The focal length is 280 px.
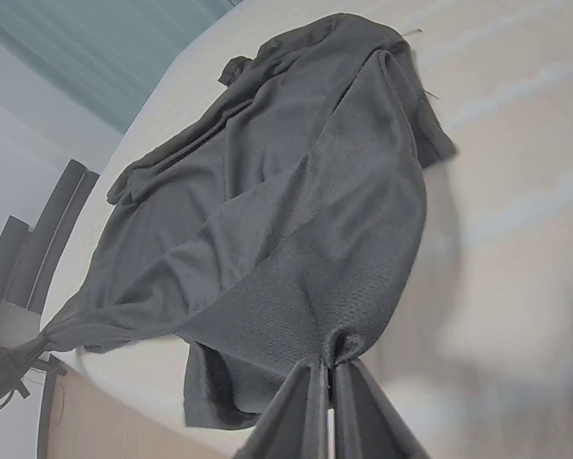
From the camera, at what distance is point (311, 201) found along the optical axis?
17.8 cm

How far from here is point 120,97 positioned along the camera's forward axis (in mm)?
1997

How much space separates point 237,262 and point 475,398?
160 millimetres

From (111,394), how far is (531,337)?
379 mm

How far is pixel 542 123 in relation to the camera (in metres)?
0.11

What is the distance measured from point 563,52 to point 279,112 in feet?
0.80

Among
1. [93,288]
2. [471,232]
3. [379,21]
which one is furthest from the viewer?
[93,288]

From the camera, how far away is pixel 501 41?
14.3 centimetres

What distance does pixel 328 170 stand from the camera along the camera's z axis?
176 millimetres

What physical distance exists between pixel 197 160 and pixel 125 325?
0.21 meters

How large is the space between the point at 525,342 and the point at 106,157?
2848 mm

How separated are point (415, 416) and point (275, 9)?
0.75 m

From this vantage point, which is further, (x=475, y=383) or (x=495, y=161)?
(x=495, y=161)

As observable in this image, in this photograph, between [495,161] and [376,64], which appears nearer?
[495,161]

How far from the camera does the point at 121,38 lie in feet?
5.04

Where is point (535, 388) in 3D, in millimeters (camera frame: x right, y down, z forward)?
(92, 63, 75)

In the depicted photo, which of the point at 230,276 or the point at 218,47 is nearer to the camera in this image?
the point at 230,276

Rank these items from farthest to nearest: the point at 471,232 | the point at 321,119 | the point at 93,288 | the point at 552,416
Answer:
the point at 93,288 > the point at 321,119 > the point at 471,232 > the point at 552,416

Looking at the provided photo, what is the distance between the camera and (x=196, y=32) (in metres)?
1.50

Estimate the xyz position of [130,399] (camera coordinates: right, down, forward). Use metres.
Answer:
(-0.158, 0.168, 0.245)

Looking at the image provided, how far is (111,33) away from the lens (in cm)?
149.9

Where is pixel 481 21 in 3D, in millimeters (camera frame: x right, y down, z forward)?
(155, -169, 161)

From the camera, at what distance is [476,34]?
0.523ft
